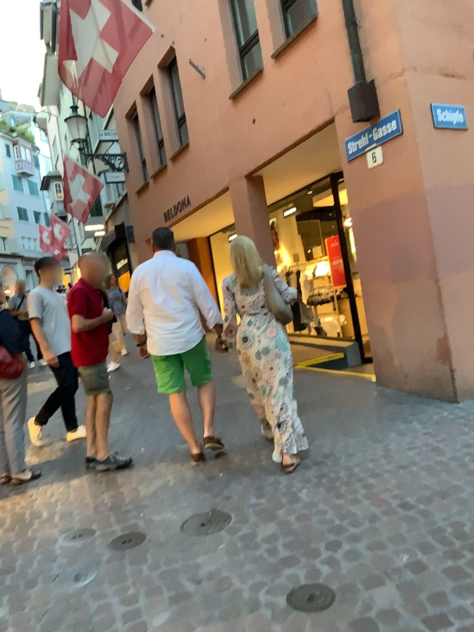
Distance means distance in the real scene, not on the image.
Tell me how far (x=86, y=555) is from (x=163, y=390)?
1.39 metres

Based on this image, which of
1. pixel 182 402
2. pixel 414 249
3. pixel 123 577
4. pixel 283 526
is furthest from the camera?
pixel 414 249

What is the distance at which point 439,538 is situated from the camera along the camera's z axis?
2.43 meters

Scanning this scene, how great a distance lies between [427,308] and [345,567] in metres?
2.75

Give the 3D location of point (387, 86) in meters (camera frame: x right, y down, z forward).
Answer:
(1.33, -1.95, 4.60)

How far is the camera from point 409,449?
357 centimetres

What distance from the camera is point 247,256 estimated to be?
3.78m

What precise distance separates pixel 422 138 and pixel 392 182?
429 mm

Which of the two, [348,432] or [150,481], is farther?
[348,432]

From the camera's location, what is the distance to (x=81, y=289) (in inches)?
164

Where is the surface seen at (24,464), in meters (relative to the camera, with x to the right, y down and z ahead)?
(-1.71, 1.26, 4.26)

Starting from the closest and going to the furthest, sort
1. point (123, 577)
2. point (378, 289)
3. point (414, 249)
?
point (123, 577) < point (414, 249) < point (378, 289)

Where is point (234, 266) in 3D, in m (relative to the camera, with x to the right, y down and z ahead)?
(-0.01, -0.31, 3.82)

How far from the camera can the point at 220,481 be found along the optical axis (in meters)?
3.52

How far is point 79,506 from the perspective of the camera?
3.44 m

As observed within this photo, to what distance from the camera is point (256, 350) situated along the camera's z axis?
3703 millimetres

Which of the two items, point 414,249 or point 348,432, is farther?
point 414,249

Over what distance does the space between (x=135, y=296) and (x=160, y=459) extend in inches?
51.0

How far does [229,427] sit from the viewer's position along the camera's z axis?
4.75 m

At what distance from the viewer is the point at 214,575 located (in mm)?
2402

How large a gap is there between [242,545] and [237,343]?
149cm

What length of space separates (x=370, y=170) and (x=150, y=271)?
226 centimetres

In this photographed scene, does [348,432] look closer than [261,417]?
No
